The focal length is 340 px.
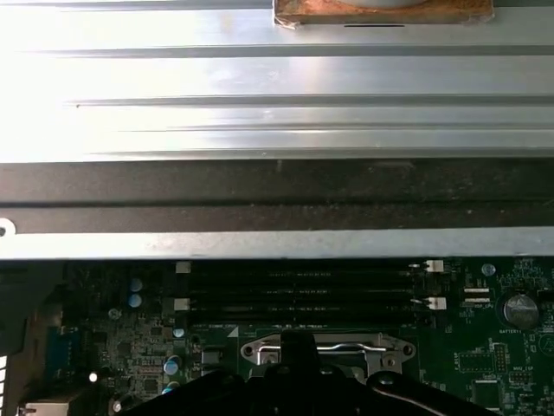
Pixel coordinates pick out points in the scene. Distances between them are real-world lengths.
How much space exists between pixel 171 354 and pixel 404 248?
0.182 m

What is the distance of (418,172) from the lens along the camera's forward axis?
6.3 cm

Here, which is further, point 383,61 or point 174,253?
point 383,61

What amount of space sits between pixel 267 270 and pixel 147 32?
7.86 inches

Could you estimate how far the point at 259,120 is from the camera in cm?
24.6

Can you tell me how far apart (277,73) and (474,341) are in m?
0.219

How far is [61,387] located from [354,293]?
0.575 feet

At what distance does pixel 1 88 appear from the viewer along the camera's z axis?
25.0 cm

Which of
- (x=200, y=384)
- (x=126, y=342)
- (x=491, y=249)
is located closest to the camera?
(x=491, y=249)

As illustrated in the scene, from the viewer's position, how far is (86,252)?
64 mm

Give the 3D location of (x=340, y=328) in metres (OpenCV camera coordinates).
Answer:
(0.037, 0.069, 0.202)

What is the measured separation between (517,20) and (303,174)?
28.7 centimetres

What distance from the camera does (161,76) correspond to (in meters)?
0.251

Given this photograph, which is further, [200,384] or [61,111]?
[61,111]

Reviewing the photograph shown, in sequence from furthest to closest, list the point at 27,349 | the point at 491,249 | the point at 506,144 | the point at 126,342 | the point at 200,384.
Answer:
the point at 506,144
the point at 126,342
the point at 27,349
the point at 200,384
the point at 491,249

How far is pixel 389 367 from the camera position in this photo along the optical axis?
19.4cm

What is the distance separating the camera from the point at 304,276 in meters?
0.207

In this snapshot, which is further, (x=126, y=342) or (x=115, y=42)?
(x=115, y=42)

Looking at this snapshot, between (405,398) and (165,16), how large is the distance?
284mm

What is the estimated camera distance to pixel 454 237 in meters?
0.063

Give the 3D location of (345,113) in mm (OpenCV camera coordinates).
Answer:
(49, -70, 245)

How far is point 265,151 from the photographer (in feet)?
0.800

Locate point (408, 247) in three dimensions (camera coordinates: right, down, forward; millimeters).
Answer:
(24, 7, 63)
